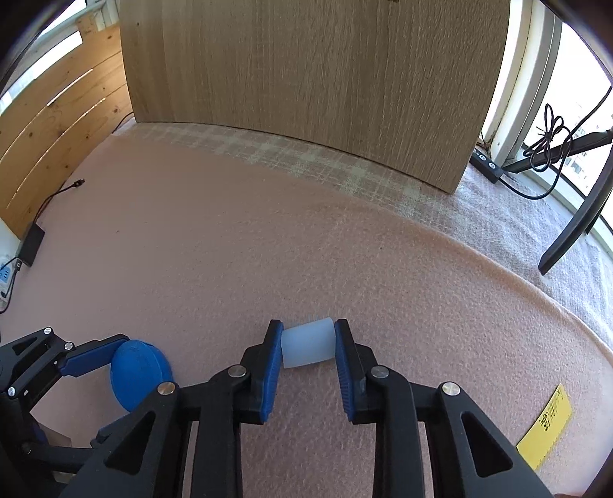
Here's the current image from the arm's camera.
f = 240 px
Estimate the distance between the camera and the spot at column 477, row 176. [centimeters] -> Around 18.7 centimetres.
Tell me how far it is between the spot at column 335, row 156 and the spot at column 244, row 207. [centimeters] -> They're about 9.5 centimetres apart.
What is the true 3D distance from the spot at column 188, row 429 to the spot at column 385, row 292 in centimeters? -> It comes to 12.4 centimetres.
